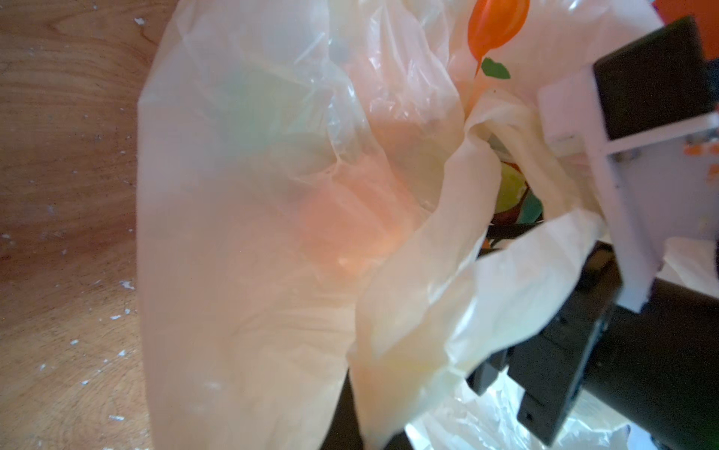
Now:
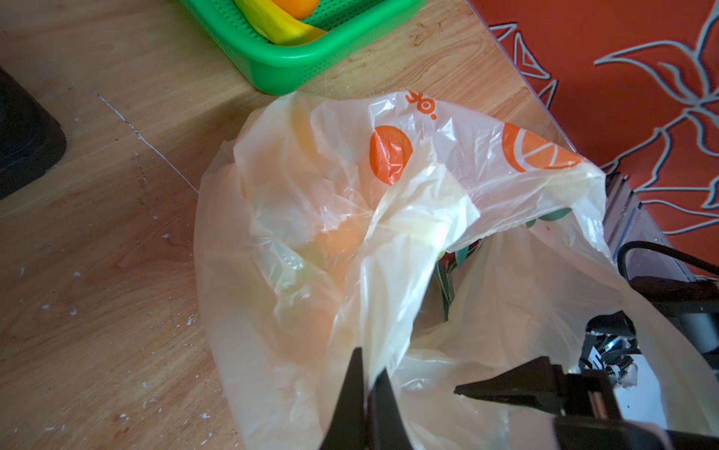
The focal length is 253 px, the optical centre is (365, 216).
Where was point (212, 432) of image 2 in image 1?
[130, 308]
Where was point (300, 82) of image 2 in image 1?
out of view
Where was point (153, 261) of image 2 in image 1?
[110, 46]
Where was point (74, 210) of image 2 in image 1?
out of view
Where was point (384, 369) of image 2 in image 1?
moved
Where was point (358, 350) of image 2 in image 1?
moved
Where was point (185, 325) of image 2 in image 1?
[132, 156]
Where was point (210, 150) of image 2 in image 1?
out of view
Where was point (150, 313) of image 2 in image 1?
[85, 117]
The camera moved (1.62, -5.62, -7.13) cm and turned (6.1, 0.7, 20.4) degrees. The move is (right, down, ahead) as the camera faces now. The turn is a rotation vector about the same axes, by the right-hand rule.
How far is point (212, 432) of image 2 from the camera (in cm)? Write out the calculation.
In image 1: (130, 308)
Lens distortion: small, but non-square pixels can throw off triangulation
Estimated depth ≈ 21.2 cm
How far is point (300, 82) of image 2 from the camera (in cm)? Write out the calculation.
In image 1: out of view, so can't triangulate
Estimated depth ≈ 29.0 cm
